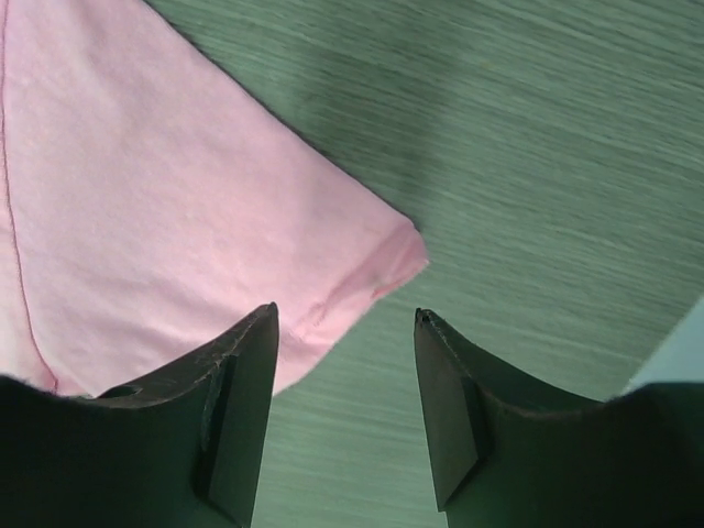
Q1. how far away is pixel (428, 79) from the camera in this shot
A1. 16.2 cm

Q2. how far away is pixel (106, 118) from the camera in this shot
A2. 16.2 cm

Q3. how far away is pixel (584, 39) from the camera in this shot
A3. 15.6 cm

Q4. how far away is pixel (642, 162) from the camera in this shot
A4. 17.9 cm

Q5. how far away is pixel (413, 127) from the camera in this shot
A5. 17.0 cm

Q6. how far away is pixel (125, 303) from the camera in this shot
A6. 20.4 cm

